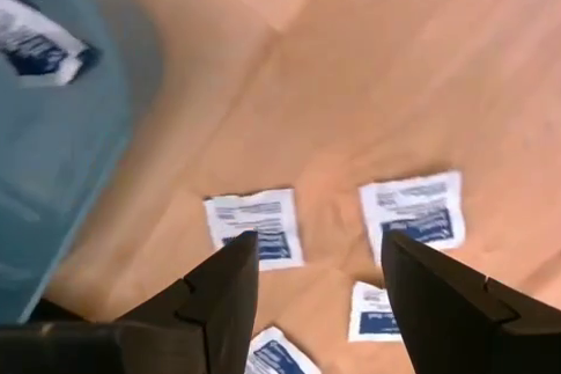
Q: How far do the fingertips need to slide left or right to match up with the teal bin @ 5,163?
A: left 6.1 inches
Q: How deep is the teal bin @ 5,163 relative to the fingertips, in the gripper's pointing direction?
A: 3.3 inches
